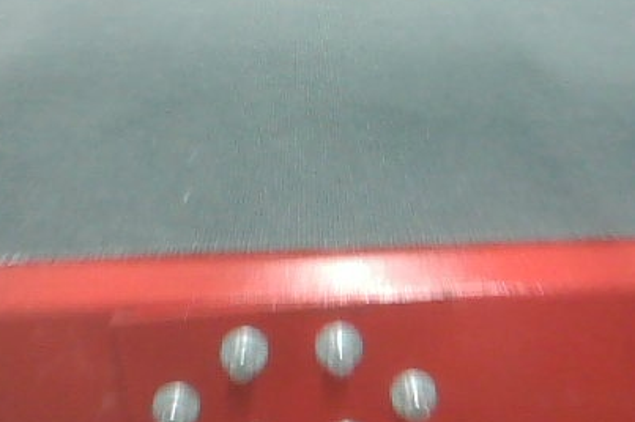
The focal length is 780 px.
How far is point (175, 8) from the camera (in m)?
0.74
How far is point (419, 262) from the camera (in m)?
0.34
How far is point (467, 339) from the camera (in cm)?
33.6
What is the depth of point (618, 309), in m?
0.33
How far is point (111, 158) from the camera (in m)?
0.44
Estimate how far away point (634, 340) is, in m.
0.34
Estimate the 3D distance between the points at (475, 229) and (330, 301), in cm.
7.8
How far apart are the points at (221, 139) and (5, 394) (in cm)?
18.5
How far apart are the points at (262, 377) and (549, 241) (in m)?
0.14
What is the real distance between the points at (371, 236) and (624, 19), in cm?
43.6
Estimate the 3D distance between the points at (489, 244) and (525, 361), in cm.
5.3
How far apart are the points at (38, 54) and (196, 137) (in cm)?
22.4
